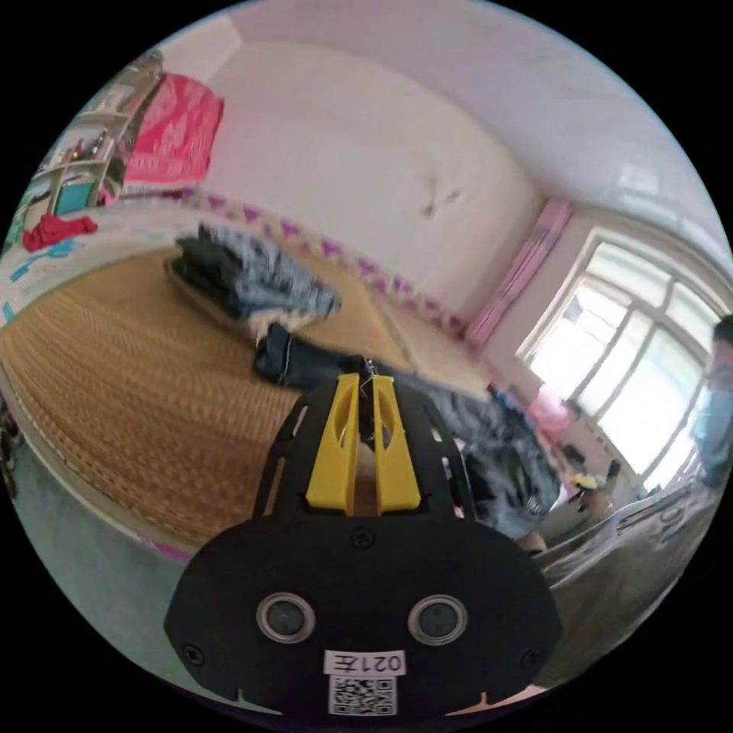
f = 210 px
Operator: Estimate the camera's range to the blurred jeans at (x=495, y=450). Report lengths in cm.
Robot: 84.8 centimeters
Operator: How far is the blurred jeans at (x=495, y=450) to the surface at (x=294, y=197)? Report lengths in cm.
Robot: 332.8 centimeters
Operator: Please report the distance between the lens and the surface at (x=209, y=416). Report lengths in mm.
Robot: 351 millimeters
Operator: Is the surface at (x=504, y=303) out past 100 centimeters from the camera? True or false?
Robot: true
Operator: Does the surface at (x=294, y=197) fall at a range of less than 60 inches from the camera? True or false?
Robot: false
